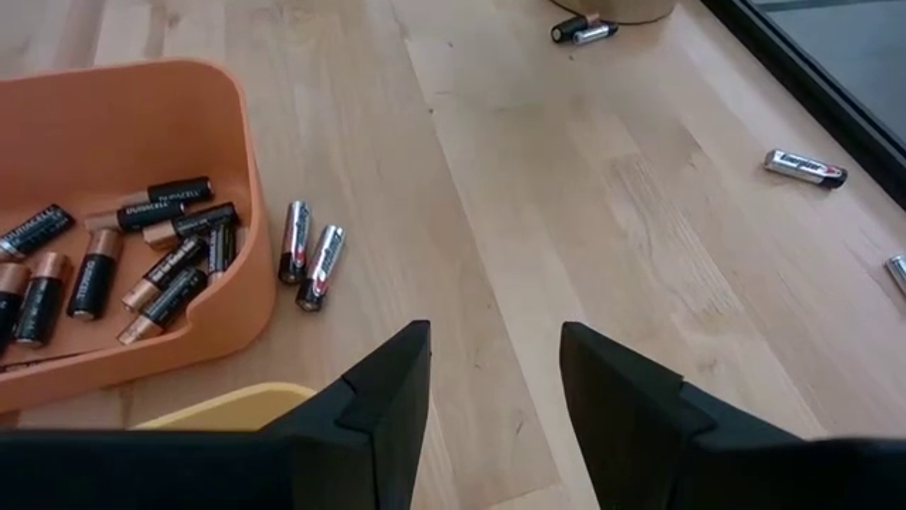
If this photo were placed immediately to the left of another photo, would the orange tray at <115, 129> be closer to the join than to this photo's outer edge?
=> No
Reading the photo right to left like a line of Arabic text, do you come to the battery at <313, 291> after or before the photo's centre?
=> After
